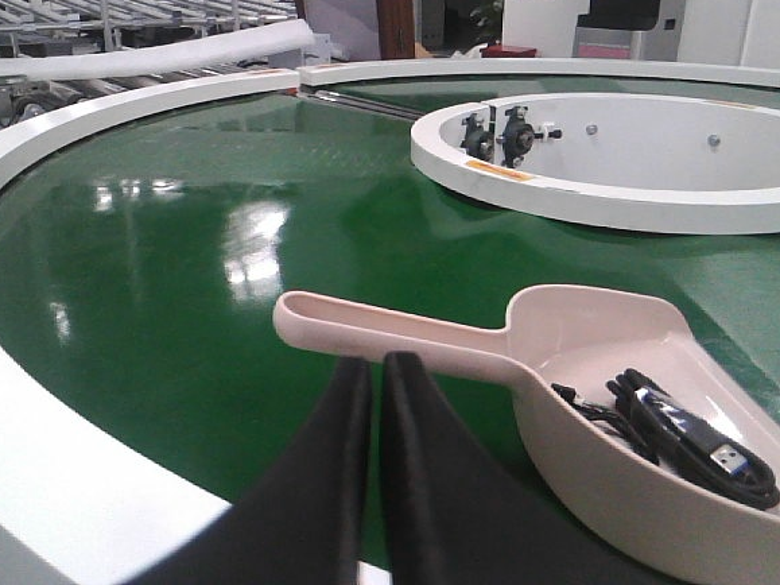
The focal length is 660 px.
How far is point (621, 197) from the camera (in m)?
0.647
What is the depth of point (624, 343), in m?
0.450
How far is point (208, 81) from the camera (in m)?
1.295
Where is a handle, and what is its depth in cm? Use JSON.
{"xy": [319, 322], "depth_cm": 30.5}
